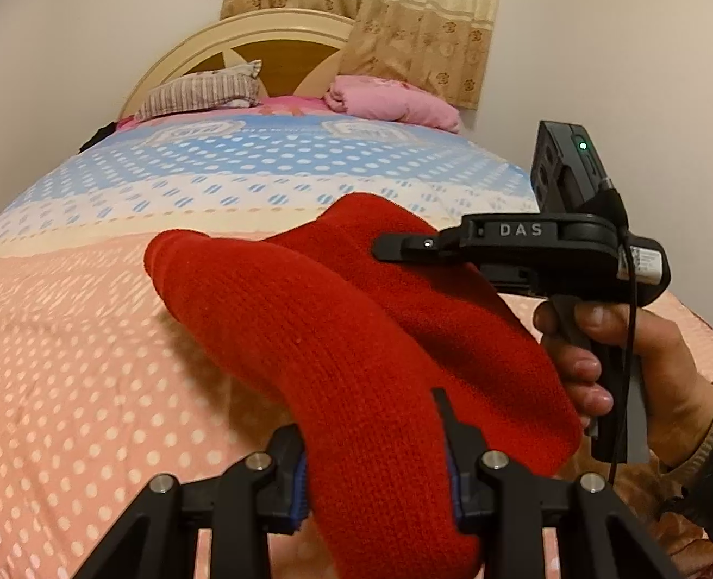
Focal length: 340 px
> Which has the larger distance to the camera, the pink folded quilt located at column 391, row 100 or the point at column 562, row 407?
the pink folded quilt located at column 391, row 100
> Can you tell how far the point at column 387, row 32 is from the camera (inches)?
53.1 inches
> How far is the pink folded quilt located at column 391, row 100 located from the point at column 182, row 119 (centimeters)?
83.9 centimeters
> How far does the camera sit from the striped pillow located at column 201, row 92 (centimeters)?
120.5 centimeters
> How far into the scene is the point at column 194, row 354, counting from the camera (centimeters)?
23.0 centimeters
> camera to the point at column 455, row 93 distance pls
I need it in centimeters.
160.0 centimeters
